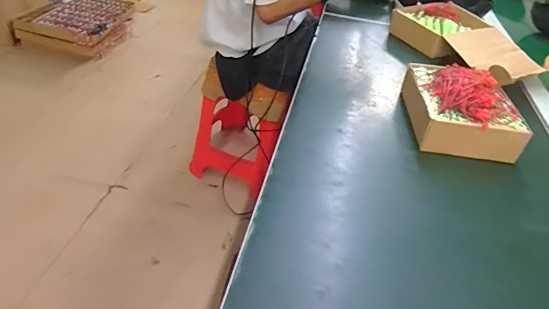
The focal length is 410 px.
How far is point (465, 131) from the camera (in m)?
0.564
